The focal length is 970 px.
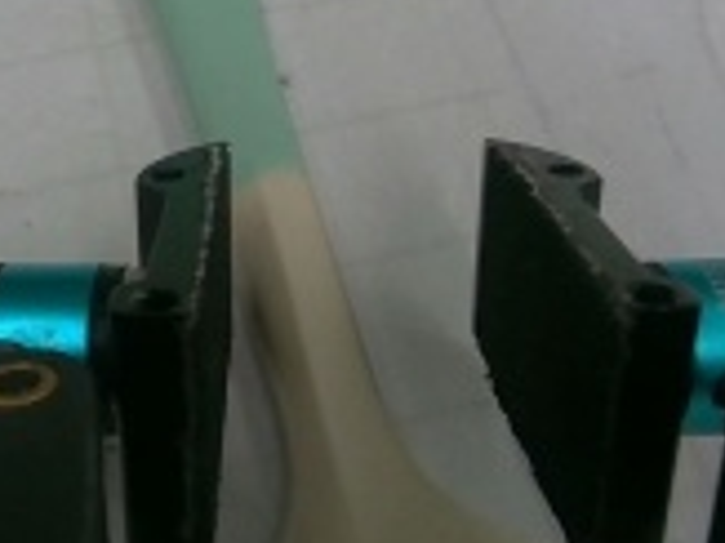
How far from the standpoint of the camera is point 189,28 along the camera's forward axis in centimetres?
12.6

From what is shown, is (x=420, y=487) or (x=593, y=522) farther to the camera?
(x=420, y=487)

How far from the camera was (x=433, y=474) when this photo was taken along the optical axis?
10.8 cm

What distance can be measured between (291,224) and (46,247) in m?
0.030

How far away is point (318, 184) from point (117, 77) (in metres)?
0.031

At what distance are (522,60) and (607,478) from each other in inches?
2.91

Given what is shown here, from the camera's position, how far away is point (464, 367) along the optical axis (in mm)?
114

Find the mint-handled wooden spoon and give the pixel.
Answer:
(246,126)

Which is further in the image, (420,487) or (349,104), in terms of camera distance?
(349,104)

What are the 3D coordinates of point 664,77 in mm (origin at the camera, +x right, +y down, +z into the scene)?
(40, -26, 133)

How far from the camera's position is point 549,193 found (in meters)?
0.080

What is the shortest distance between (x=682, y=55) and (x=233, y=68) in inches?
2.41

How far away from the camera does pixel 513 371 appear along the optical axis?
8.9cm

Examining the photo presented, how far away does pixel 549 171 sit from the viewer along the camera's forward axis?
0.085 metres

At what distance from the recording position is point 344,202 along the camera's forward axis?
12.0 cm

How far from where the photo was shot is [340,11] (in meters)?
0.132

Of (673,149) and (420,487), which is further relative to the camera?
(673,149)

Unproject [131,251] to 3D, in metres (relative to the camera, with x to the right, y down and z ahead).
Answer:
(-0.028, -0.002, 0.114)
